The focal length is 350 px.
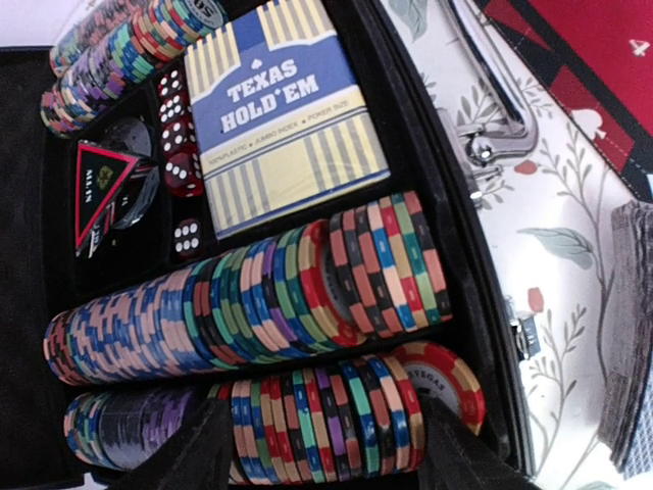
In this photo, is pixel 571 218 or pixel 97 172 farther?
pixel 97 172

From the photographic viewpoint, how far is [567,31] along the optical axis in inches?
4.23

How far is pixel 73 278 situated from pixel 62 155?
7.3 cm

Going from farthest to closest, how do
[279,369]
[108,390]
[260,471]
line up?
[108,390] → [279,369] → [260,471]

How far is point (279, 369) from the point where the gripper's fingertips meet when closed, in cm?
2.3

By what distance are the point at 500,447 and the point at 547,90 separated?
129mm

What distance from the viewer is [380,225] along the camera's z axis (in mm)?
86

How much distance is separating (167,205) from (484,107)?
137mm

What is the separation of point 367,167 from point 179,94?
100mm

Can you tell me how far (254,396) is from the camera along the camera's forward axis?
0.311 feet

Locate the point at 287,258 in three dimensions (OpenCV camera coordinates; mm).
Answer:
(-10, 5, 93)

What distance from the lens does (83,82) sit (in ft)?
0.459

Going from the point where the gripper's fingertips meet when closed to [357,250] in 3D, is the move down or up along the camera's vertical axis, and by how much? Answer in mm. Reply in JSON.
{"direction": "up", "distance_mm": 49}

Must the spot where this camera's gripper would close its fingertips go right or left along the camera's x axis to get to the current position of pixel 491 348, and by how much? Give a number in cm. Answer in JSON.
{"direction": "right", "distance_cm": 4.2}

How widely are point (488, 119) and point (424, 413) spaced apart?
0.350 ft

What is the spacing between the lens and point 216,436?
0.079m

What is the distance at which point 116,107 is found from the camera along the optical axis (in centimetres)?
15.4

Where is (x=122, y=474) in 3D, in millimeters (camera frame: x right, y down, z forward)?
(-95, 110, 120)

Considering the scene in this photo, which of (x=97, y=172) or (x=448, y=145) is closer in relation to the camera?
(x=448, y=145)

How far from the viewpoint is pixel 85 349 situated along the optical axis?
0.370ft

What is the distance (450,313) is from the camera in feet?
0.279

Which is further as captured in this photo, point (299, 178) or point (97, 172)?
point (97, 172)

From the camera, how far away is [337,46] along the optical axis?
0.363 feet

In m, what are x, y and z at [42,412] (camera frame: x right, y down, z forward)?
(-0.153, 0.094, 0.130)

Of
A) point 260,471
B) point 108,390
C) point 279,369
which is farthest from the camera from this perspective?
point 108,390

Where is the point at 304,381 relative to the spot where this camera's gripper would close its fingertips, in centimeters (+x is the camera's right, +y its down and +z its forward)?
(-0.6, -1.2, 0.0)

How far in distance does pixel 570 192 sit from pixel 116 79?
21.0 centimetres
